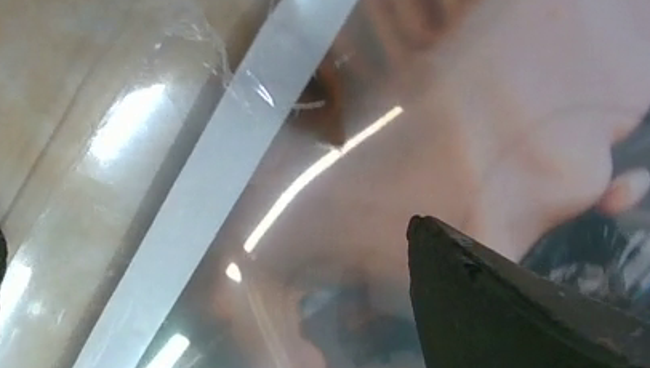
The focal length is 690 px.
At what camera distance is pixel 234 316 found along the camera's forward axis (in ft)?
0.599

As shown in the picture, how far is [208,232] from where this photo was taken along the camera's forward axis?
161mm

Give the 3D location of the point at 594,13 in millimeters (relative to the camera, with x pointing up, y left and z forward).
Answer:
(39, -60, 166)

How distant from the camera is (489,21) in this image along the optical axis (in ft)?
0.509

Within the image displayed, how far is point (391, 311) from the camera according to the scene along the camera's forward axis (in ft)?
0.677

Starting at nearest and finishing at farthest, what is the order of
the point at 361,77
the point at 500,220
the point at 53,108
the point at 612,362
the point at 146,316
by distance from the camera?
the point at 612,362 < the point at 53,108 < the point at 361,77 < the point at 146,316 < the point at 500,220

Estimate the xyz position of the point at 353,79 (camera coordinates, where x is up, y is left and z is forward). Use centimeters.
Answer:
(2.3, -0.5, 15.0)

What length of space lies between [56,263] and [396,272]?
9.2 centimetres

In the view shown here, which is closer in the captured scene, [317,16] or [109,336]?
[317,16]

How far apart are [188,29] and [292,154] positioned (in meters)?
0.040

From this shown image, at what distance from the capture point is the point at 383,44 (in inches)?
5.82

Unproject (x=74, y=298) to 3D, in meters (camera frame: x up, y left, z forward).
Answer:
(-0.027, 0.060, 0.159)

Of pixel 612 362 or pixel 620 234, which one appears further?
pixel 620 234

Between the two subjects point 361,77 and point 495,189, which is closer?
point 361,77

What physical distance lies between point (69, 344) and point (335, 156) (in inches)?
3.20

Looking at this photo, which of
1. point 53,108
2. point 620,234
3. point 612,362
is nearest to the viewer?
point 612,362

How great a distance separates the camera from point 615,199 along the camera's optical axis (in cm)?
21.3

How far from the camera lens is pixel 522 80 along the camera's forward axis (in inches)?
6.67

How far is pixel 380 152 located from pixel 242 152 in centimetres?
3.4

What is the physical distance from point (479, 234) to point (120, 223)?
0.100 metres

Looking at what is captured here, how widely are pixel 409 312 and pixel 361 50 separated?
0.093 m

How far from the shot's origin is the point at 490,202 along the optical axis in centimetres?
19.3

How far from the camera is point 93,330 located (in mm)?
167
